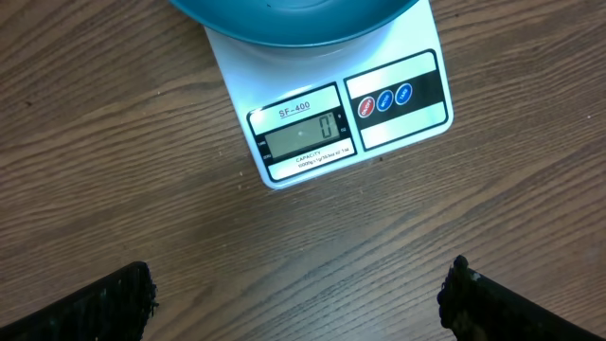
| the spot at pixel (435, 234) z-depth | 10.3 in. |
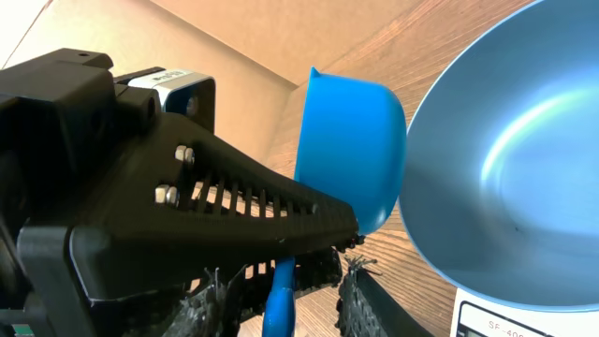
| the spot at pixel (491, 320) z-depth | 8.0 in. |
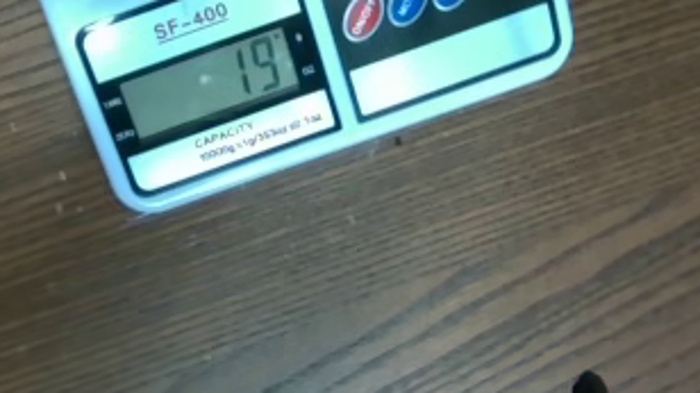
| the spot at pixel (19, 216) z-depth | 9.1 in. |
